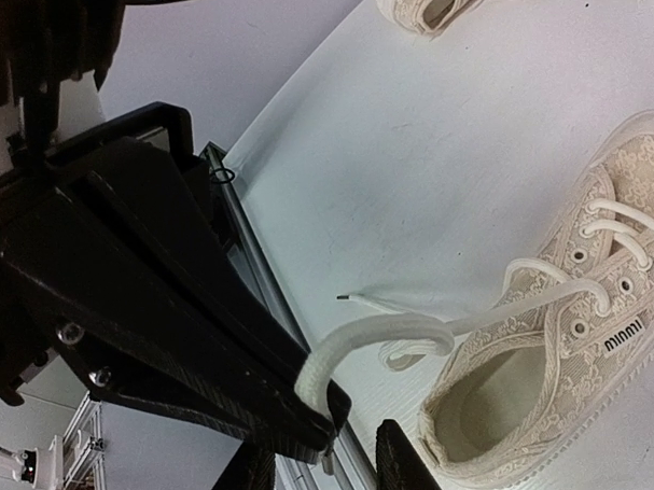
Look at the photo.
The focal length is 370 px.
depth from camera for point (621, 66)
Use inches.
8.4 in.
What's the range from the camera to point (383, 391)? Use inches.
10.1 in, roughly.
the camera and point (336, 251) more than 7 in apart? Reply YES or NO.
YES.
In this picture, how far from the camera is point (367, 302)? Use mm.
About 303 mm.
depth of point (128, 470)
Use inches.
About 17.4 in.
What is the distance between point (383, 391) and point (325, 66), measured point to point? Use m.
I get 0.491 m.
